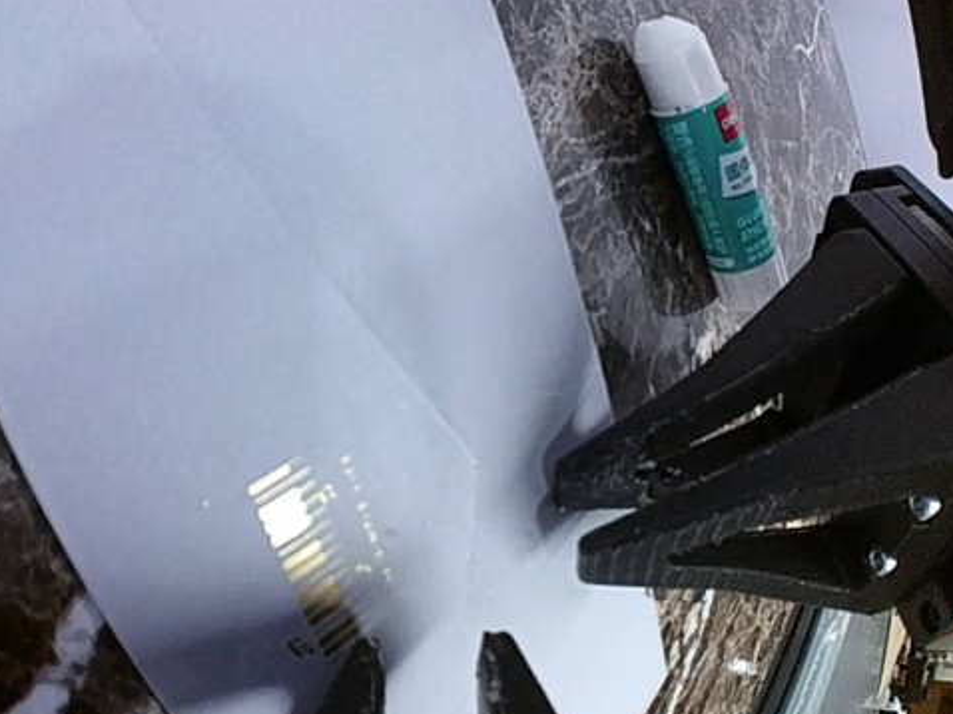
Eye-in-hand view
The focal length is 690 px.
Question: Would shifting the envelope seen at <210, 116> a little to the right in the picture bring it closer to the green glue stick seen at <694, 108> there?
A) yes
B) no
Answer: A)

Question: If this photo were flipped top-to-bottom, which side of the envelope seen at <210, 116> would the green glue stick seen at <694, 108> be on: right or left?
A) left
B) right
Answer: B)

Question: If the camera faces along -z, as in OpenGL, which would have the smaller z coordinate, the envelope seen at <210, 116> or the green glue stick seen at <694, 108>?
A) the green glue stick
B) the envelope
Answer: A)

